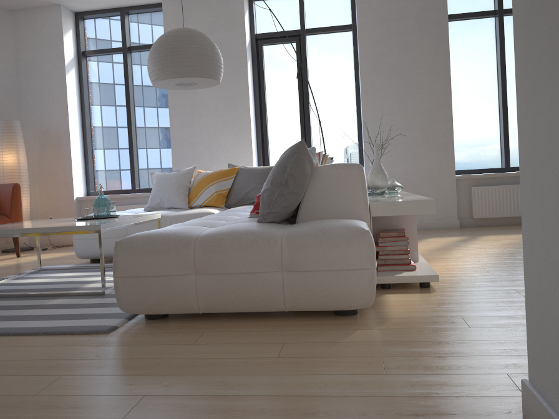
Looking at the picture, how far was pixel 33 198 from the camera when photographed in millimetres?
6941

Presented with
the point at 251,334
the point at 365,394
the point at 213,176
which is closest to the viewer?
the point at 365,394

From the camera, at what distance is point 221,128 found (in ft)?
21.6

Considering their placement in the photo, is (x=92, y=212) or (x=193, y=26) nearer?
(x=92, y=212)

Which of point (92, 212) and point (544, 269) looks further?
point (92, 212)

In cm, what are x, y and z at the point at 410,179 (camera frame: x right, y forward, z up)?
(149, 635, 35)

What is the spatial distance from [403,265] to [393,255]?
0.08 meters

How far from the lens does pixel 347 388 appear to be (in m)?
1.71

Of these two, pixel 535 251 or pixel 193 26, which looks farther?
pixel 193 26

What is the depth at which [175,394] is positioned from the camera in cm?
173

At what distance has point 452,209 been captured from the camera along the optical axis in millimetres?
6308

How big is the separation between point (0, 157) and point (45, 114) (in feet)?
2.74

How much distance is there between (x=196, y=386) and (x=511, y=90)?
19.7 feet

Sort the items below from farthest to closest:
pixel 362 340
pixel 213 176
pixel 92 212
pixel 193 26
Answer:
pixel 193 26 > pixel 213 176 > pixel 92 212 > pixel 362 340

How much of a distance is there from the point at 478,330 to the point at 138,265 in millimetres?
1529

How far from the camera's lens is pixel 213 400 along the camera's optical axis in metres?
1.67

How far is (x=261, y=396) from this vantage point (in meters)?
1.68

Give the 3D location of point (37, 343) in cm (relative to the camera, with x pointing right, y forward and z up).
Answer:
(-106, 241, -59)

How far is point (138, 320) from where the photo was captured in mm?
2735

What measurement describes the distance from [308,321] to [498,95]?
5.11m

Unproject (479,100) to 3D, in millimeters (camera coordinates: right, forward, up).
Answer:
(2387, 6650, 1301)

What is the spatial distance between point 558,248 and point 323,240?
1.38 metres

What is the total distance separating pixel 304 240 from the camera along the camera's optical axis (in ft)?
8.28
